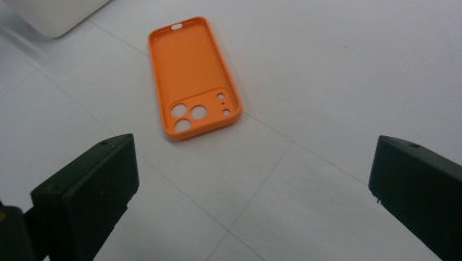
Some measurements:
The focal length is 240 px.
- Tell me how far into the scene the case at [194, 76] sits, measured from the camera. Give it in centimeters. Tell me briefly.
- The case at [194, 76] appears at a camera distance of 25.3 cm.
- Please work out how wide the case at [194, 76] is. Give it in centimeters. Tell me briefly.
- A grasp on the case at [194, 76] requires a jaw opening of about 7.8 cm.
